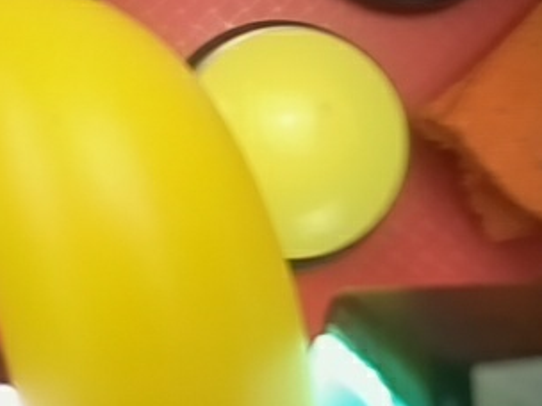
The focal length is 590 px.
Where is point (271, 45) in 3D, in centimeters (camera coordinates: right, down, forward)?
(0.1, -4.9, 18.2)

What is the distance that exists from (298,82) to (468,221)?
0.086 meters

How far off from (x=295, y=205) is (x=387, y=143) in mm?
34

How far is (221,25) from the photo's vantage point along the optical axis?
0.680 feet

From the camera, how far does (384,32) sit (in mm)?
216

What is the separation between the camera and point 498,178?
0.189 m

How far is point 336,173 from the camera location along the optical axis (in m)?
0.183

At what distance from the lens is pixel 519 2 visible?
0.735 feet

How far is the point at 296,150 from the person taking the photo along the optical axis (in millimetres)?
180

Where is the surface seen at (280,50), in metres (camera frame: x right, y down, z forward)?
(0.003, -0.047, 0.182)

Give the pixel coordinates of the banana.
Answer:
(116, 273)

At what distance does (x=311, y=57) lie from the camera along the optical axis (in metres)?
0.183

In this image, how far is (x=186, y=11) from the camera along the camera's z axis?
8.07 inches

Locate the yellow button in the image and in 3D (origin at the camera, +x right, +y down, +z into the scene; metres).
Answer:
(312, 138), at (0.013, -0.019, 0.181)
